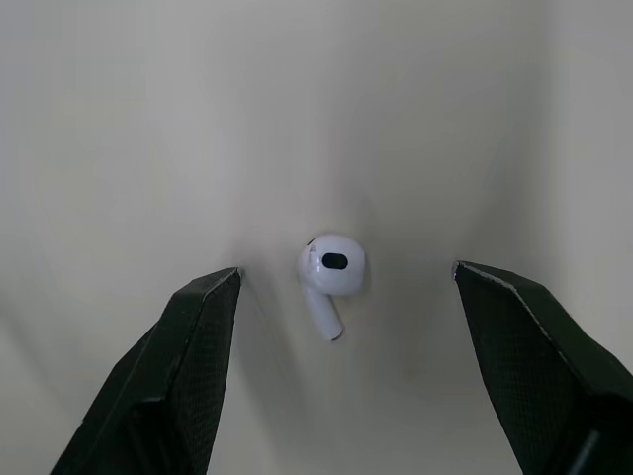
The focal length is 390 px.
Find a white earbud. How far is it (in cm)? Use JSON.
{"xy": [330, 266], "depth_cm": 9.7}
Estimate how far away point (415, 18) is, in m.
0.081
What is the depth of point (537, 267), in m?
0.100
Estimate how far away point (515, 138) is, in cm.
8.9
